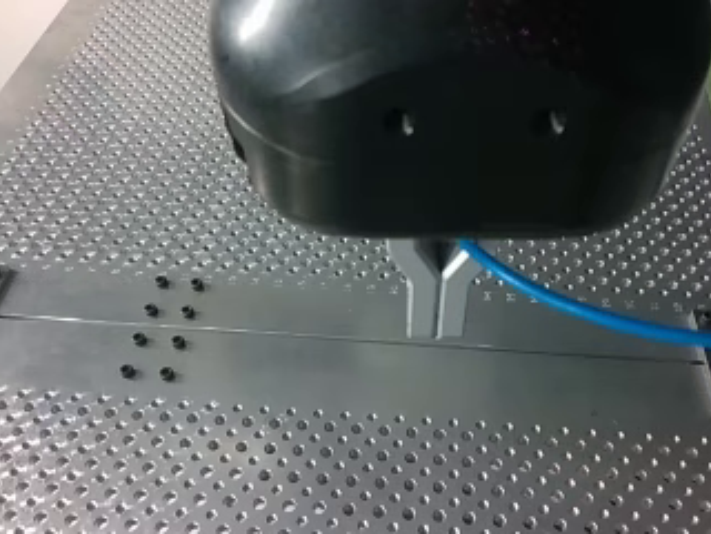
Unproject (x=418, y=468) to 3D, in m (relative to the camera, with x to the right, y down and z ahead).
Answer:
(0.044, 0.140, 0.464)

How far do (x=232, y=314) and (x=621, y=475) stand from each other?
12.61 inches

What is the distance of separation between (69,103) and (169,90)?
106mm

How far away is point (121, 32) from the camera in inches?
33.84

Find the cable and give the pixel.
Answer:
(632,323)

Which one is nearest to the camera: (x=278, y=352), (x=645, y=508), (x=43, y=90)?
(x=645, y=508)

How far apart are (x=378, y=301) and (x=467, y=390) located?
0.110 m

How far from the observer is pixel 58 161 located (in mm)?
694

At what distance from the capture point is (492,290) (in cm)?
57.3

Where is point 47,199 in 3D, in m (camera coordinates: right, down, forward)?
(-0.289, -0.063, 0.655)

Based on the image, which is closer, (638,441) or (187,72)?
(638,441)

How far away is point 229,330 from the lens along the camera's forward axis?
0.549m

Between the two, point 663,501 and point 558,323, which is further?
point 558,323

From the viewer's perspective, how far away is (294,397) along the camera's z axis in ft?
1.655

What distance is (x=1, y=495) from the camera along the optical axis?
458 millimetres

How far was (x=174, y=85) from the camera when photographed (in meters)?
0.782

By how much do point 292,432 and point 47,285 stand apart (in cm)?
25.6

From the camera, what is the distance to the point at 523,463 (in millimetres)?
468
